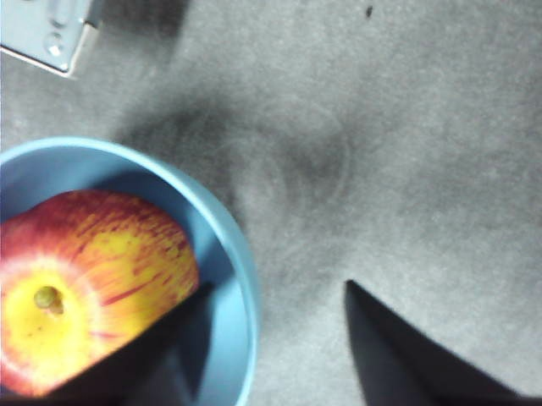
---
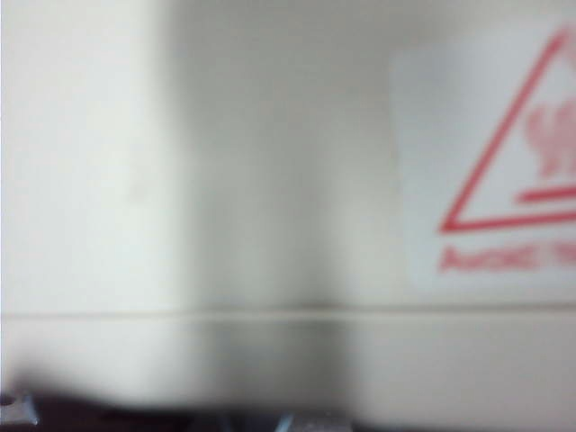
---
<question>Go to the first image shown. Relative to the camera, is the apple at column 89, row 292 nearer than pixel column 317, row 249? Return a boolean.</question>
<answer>True</answer>
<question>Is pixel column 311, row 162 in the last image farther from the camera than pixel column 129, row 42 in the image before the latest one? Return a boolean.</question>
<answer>False</answer>
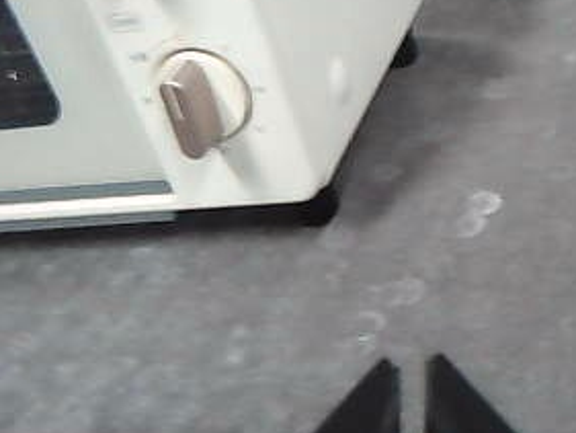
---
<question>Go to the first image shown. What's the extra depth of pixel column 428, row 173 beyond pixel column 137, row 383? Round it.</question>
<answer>8 cm</answer>
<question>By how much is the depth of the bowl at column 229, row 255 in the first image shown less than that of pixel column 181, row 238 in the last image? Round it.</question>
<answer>31 cm</answer>
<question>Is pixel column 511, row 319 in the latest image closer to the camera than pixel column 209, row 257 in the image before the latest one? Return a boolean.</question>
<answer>False</answer>
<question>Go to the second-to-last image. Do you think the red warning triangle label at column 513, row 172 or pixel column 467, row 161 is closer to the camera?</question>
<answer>The red warning triangle label at column 513, row 172</answer>
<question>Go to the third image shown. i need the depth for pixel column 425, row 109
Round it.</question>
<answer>45 cm</answer>
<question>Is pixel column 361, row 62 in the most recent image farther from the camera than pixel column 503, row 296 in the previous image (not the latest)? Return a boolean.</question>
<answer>True</answer>
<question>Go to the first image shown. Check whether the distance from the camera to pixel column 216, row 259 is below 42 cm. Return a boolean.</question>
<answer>True</answer>
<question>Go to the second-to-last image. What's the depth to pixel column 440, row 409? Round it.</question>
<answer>6 cm</answer>
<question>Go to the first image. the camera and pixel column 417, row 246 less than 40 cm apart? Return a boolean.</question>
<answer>True</answer>
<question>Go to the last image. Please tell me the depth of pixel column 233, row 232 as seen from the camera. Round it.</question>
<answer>41 cm</answer>
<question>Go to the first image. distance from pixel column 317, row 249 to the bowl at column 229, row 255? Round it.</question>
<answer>6 cm</answer>
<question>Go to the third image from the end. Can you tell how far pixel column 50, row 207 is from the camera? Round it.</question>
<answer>12 cm</answer>
